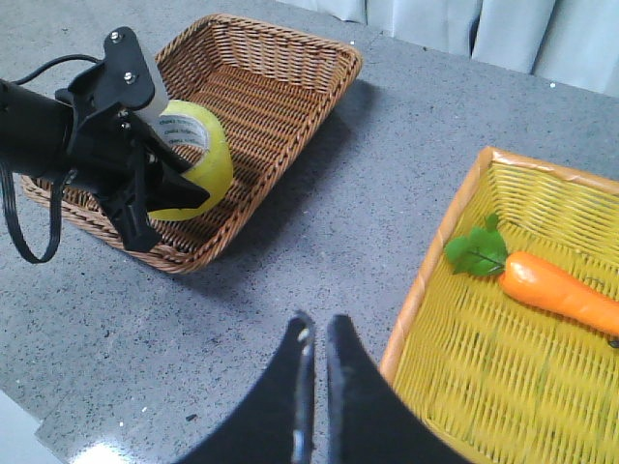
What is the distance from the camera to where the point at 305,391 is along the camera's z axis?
0.308ft

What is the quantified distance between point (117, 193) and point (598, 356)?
1.292ft

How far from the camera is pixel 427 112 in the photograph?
0.57m

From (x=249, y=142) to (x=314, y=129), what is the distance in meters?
0.10

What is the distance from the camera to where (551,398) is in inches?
14.45

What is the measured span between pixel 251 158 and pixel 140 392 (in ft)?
0.88

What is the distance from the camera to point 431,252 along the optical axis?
384 mm

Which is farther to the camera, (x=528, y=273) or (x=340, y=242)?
(x=340, y=242)

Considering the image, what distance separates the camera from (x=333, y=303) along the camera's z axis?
43.9 centimetres

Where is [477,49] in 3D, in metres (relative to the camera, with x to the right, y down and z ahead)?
(0.210, -0.220, 0.610)

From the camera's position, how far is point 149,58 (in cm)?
31.3

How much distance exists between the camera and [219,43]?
0.63 m

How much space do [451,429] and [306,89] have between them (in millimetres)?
418

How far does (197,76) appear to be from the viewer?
2.022 feet

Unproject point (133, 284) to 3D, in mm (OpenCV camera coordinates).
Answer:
(-177, 62, 469)

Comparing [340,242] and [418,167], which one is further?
[418,167]

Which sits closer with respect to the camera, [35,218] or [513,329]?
[513,329]

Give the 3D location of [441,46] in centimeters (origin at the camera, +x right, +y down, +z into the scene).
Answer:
(17.1, -23.3, 63.3)

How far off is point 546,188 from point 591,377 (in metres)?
0.16

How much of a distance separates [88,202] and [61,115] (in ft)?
0.72

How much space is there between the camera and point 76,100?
31.5 centimetres

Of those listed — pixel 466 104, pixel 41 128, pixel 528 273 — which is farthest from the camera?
pixel 466 104

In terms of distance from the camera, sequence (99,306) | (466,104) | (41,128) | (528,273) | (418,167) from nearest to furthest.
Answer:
(41,128), (528,273), (99,306), (418,167), (466,104)
